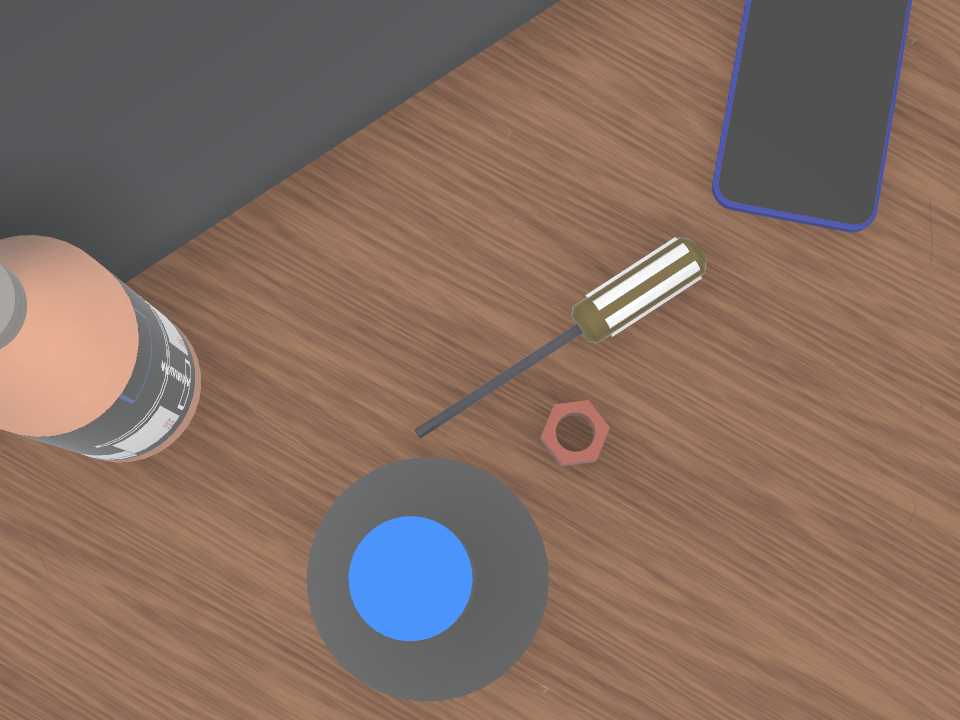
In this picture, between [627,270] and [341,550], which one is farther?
[627,270]

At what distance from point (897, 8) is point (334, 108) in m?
0.255

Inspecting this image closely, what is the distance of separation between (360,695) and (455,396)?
0.134 meters

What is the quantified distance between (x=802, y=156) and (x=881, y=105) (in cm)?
4.2

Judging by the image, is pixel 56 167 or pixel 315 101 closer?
pixel 56 167

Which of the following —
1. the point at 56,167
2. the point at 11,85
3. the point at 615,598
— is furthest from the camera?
the point at 615,598

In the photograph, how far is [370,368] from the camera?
0.698 metres

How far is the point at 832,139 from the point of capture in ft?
2.305

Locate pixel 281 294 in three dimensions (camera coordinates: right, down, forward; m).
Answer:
(-0.087, -0.029, 0.703)

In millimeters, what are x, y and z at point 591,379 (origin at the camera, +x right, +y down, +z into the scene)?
(49, 8, 697)

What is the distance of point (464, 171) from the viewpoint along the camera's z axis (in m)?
0.710

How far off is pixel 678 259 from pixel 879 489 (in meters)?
0.132

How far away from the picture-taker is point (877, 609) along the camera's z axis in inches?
26.90

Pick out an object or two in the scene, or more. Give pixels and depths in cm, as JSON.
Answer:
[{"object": "bottle", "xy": [427, 579], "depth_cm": 38.7}, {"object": "nut", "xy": [582, 412], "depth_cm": 68.1}]

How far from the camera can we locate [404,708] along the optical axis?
67.8 cm

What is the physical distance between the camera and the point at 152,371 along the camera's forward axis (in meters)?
0.599

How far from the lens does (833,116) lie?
704 mm

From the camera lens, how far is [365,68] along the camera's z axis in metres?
0.642
